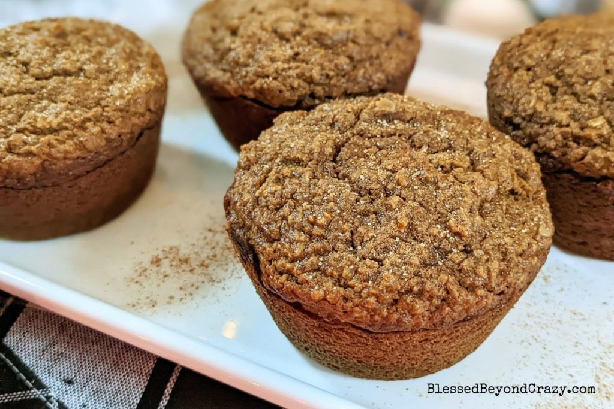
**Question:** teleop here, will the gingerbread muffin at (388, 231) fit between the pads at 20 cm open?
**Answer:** Yep.

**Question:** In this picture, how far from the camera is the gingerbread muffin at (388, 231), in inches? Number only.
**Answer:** 7.2

